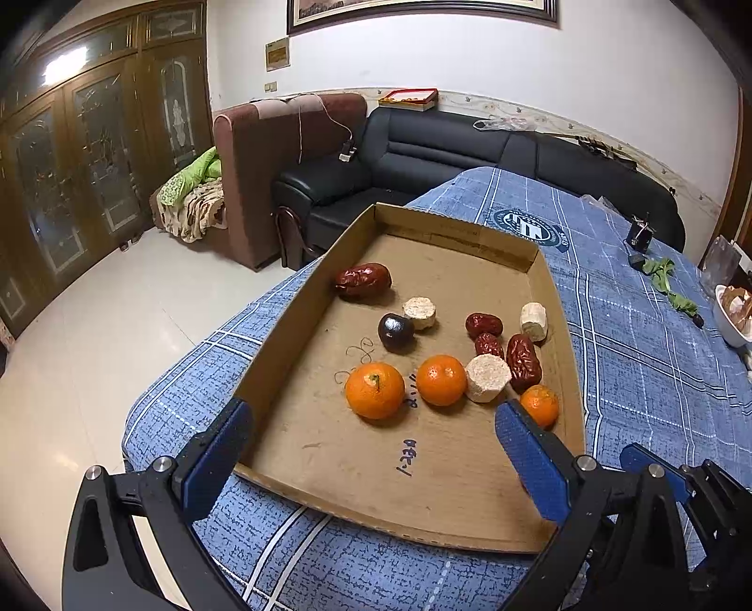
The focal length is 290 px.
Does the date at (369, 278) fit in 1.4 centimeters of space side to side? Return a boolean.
false
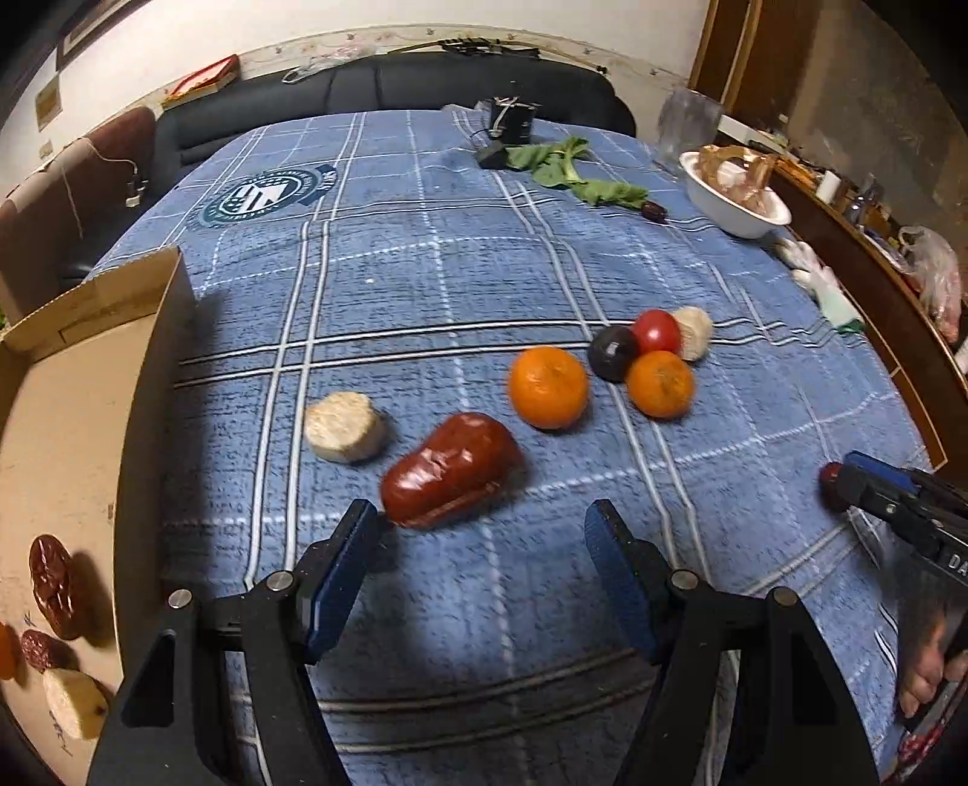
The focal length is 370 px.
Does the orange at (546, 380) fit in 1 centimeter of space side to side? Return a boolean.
false
